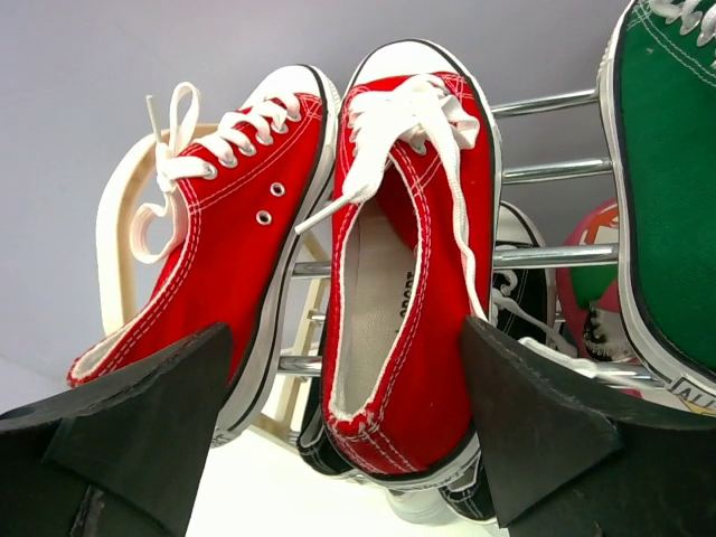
distance from camera to the spot at pixel (427, 352) ... 0.14 m.
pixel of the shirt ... Not in this picture.
silver rods position in the image ... (547, 169)
measured depth of the spot at pixel (216, 60) ... 0.31 m.
